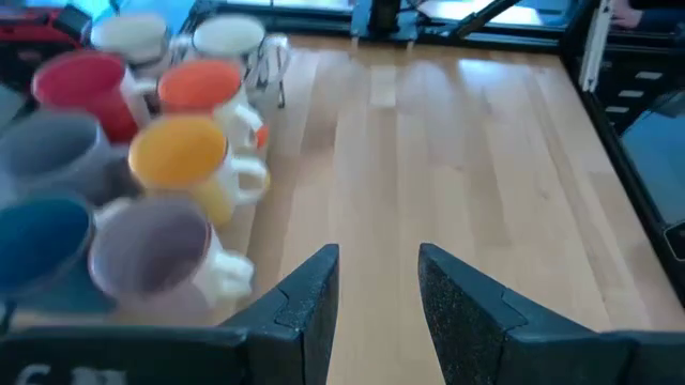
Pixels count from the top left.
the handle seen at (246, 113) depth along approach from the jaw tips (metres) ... 0.268
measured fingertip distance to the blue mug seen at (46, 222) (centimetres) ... 30.5
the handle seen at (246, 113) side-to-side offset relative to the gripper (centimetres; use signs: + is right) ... -11.3
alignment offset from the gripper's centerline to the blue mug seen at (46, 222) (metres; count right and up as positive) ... [-0.254, -0.060]
